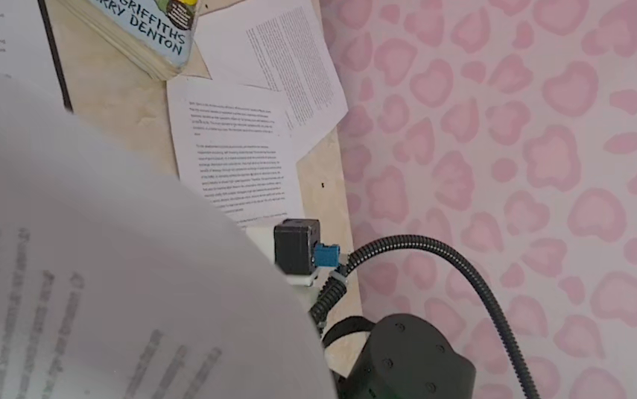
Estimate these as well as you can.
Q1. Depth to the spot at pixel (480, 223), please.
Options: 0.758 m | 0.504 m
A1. 0.758 m

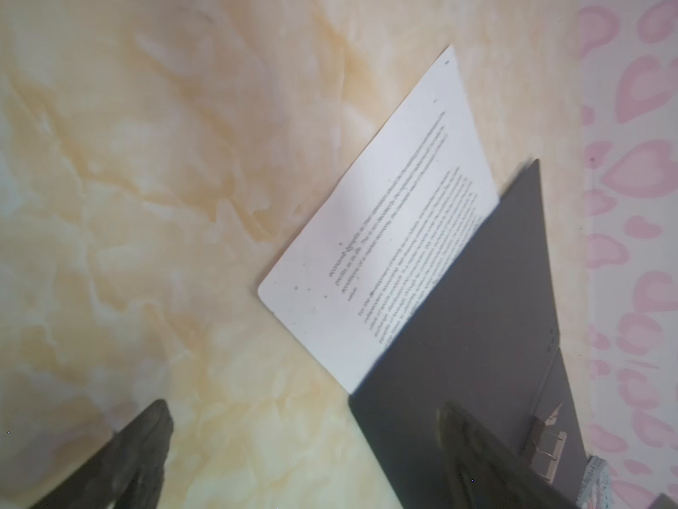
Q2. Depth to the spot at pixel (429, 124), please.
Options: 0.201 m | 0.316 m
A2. 0.201 m

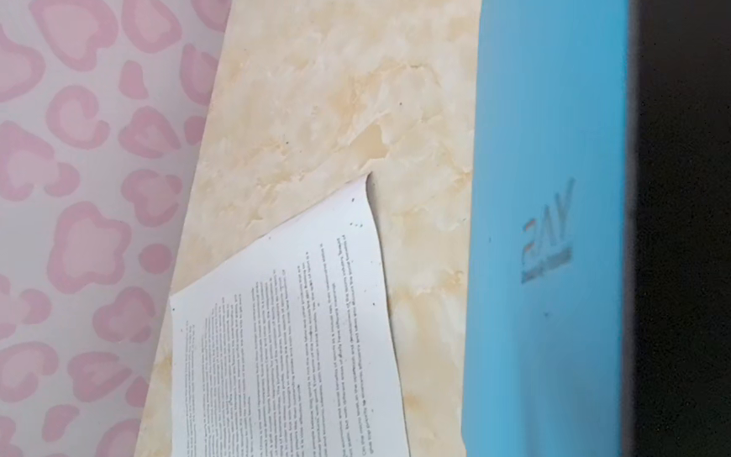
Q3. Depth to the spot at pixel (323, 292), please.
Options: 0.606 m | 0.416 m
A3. 0.416 m

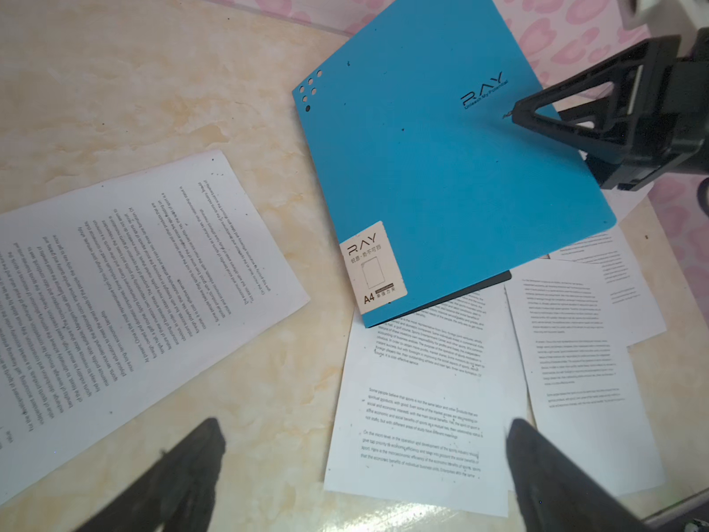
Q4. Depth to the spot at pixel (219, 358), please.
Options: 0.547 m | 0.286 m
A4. 0.286 m

